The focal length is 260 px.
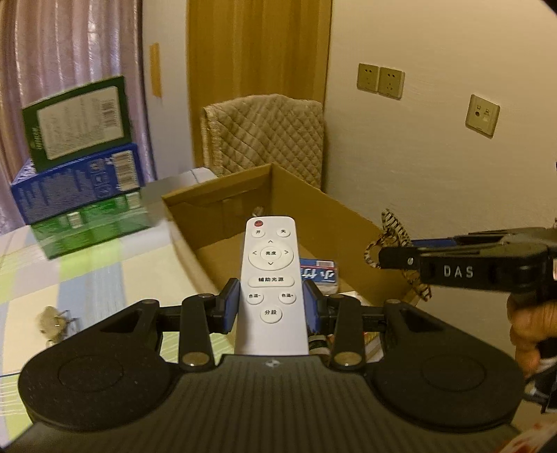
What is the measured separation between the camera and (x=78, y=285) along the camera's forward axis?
0.363 m

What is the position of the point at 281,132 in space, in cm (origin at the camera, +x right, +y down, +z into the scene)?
(2.7, -26.9, 76.1)

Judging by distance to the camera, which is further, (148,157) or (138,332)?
(148,157)

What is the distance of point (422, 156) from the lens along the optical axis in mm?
640

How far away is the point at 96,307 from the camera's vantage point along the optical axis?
1.106ft

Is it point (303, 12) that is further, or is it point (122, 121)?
point (303, 12)

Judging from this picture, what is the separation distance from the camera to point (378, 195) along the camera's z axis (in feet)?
2.712

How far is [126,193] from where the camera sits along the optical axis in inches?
17.22

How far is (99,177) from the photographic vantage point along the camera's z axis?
0.388m

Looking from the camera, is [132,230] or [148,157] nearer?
[132,230]

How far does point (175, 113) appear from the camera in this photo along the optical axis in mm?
742

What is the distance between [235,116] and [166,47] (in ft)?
1.230

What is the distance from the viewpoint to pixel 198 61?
0.557 metres

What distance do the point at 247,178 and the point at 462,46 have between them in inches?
24.96

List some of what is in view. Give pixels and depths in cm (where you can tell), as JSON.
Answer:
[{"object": "stacked boxes", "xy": [80, 181], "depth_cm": 37.0}, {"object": "table", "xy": [104, 265], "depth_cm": 41.2}, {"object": "small blue-and-white packet", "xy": [318, 273]}, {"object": "white remote", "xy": [271, 278], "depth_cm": 15.4}]

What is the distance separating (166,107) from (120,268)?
25.58 inches

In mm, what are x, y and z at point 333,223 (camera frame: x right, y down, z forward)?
(91, 2, 388)

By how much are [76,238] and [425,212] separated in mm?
900
